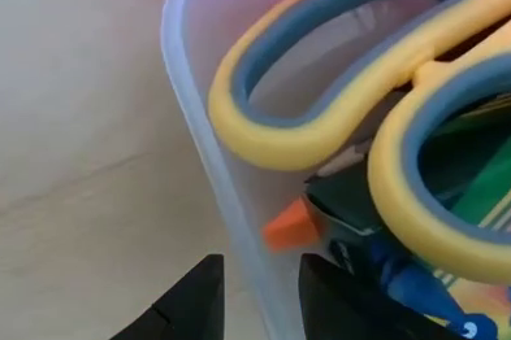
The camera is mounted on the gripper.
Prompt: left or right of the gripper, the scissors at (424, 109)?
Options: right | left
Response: right

